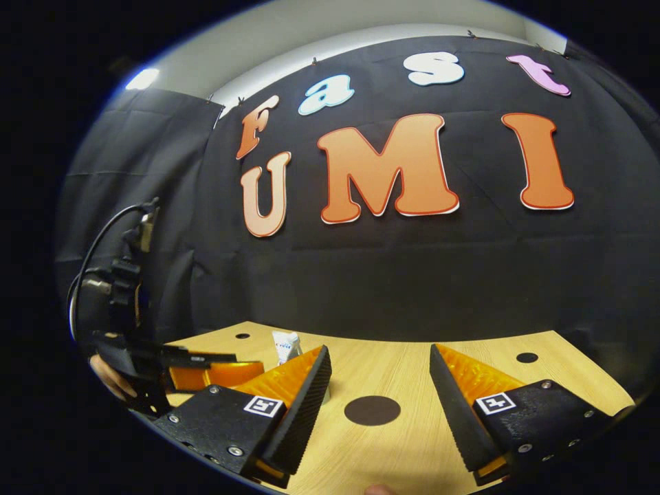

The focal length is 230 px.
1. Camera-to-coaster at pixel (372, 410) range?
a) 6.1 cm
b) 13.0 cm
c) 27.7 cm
c) 27.7 cm
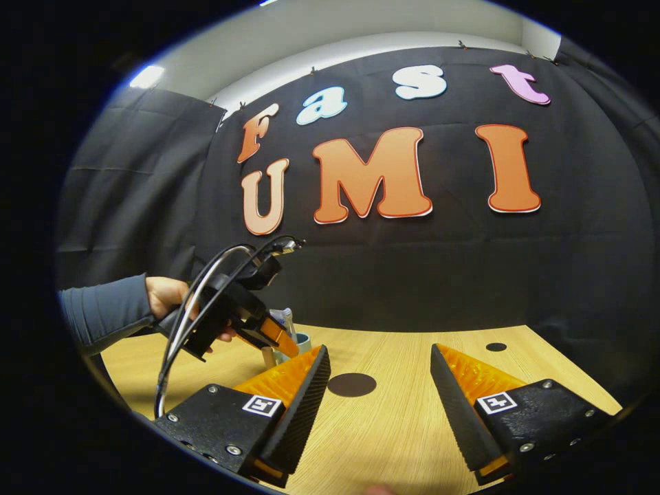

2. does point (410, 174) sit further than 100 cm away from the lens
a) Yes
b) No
b) No
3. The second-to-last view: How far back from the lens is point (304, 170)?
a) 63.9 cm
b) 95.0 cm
a) 63.9 cm
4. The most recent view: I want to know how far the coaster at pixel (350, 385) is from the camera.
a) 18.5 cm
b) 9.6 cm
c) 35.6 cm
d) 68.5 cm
c) 35.6 cm
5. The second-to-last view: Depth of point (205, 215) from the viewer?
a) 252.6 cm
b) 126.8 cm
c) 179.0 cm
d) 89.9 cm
d) 89.9 cm
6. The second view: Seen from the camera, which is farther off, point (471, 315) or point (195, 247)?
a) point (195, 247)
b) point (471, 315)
a) point (195, 247)
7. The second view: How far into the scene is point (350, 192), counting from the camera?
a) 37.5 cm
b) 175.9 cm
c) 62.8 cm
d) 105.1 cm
c) 62.8 cm
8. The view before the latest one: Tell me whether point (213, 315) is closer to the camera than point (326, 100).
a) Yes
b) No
b) No
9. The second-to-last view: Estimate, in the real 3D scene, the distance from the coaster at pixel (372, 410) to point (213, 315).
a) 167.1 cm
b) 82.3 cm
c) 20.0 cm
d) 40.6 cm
b) 82.3 cm
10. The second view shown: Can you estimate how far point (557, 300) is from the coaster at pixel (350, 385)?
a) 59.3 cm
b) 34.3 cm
a) 59.3 cm
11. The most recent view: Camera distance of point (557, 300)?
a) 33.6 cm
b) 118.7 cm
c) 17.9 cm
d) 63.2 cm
a) 33.6 cm
